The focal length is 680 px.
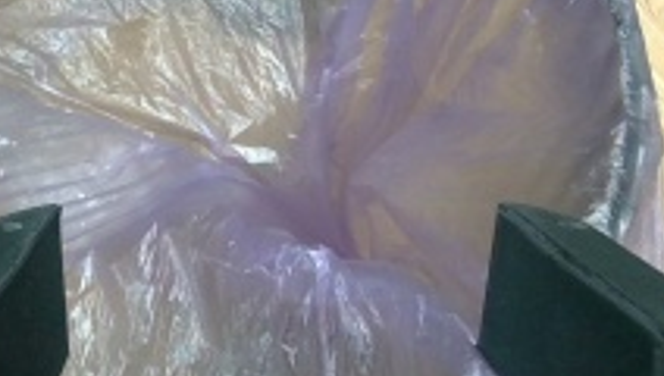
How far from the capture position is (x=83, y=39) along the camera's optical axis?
22.0 cm

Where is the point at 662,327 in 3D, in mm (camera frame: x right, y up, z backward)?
(33, -14, -74)

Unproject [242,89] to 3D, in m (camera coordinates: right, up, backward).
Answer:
(-0.031, 0.033, -0.230)

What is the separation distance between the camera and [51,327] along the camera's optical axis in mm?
90

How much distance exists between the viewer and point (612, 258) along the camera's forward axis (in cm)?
9.0

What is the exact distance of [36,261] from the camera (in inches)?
3.28

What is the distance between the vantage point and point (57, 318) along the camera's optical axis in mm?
93

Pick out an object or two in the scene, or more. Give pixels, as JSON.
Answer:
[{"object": "bag", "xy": [186, 289]}]

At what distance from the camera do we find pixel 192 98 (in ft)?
0.75

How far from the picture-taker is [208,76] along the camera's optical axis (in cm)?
22.9

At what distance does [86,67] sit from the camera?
0.22 metres
